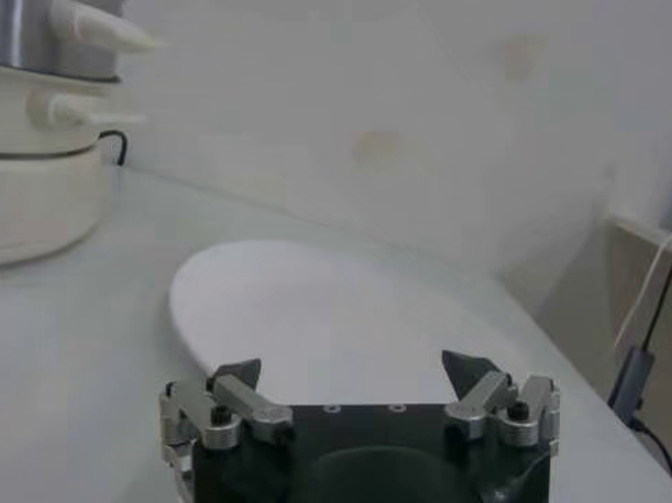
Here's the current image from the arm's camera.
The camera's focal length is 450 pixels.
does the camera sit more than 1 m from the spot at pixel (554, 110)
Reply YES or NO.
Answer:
NO
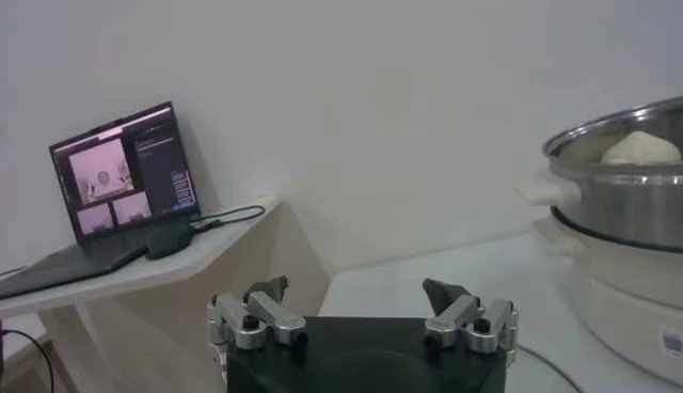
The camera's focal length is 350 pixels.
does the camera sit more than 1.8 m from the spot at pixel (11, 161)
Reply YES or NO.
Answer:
NO
